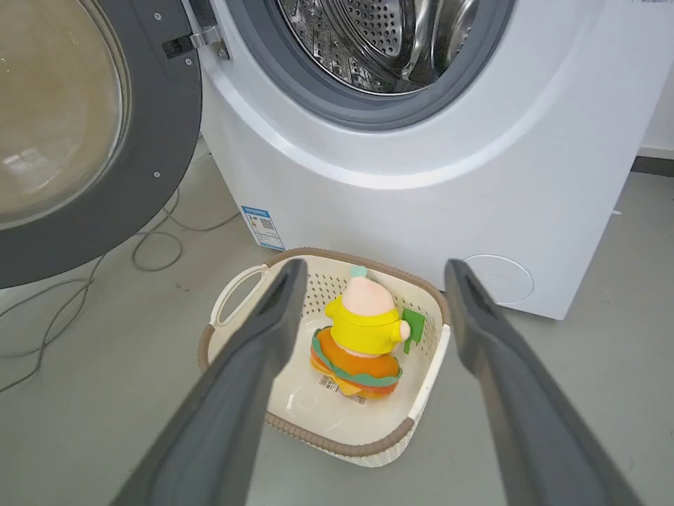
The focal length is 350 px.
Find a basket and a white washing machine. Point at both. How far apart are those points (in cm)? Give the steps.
Basket: at (357, 427), depth ≈ 47.8 cm
White washing machine: at (425, 124), depth ≈ 42.1 cm
Difference in the image plane ≈ 41.0 cm
Depth difference = 47.8 − 42.1 = 5.7 cm
Total distance = √(difference in the image plane² + depth difference²) = √(41.0² + 5.7²) = 41.4 cm
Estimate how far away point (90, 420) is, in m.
0.547
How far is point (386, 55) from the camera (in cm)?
74.4
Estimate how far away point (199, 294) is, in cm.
72.6
